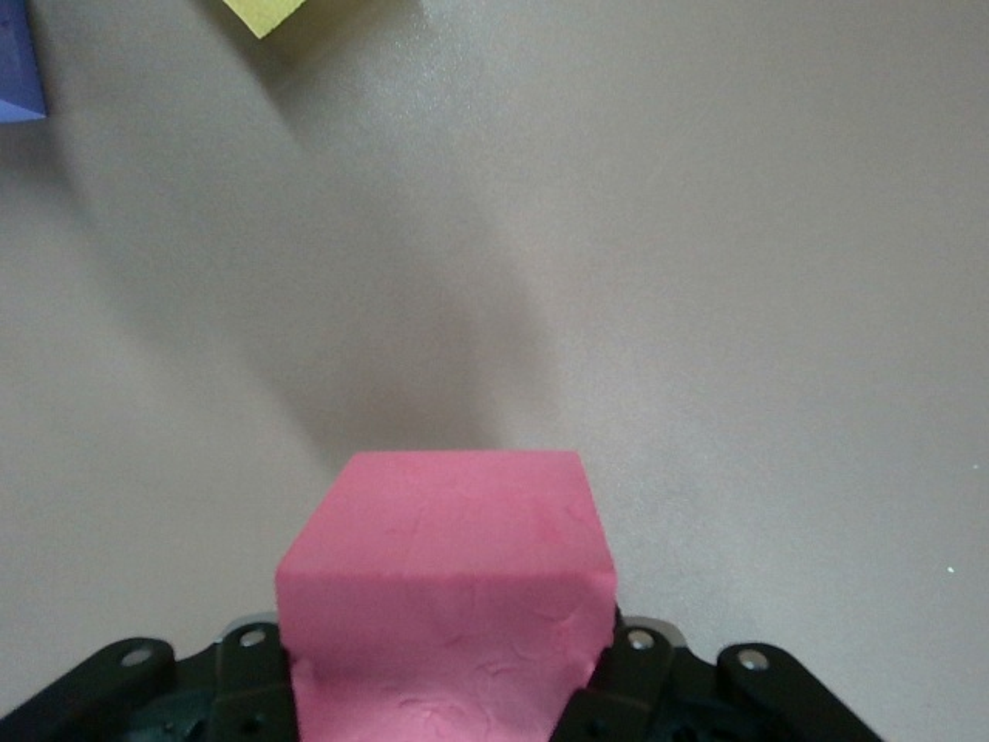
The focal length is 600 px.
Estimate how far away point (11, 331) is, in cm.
22.2
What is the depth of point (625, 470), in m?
0.231
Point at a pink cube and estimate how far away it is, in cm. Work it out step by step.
Pixel: (444, 586)
Edges: (278, 596), (614, 596)
Apparent size = 614 − 278 = 336 px
Physical size ≈ 5.9 cm
Depth = focal length × physical size ÷ apparent size = 600 × 5.9 ÷ 336 = 10.5 cm
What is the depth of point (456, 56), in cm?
20.9
